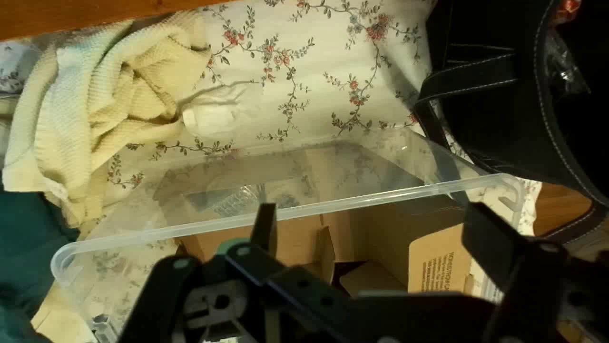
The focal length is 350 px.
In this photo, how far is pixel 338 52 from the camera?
1.842ft

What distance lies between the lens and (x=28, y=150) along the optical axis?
44.1 cm

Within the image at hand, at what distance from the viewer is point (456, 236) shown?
50.3cm

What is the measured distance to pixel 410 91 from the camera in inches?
23.78

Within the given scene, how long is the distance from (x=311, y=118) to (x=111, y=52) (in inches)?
12.25

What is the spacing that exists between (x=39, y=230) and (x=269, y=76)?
41.0 cm

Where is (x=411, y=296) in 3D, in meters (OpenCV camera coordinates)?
(0.029, 0.034, 0.097)

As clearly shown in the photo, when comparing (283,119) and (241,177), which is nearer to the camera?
(241,177)

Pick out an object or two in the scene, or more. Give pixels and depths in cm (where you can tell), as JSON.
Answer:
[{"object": "cream-yellow cloth towel", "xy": [119, 100], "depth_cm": 43.6}, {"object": "rectangular clear plastic bin", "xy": [404, 194]}]

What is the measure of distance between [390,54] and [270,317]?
551 mm

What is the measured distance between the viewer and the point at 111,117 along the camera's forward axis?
44.0 cm

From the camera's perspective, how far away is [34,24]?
0.40 m

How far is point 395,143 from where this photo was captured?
57.8 cm

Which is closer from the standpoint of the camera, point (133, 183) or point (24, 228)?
point (24, 228)

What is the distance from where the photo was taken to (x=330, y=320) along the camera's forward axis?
78 mm

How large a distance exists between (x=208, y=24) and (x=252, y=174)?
23.7 centimetres

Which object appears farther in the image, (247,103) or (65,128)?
(247,103)

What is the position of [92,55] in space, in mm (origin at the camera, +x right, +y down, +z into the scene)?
(-248, -135, 403)
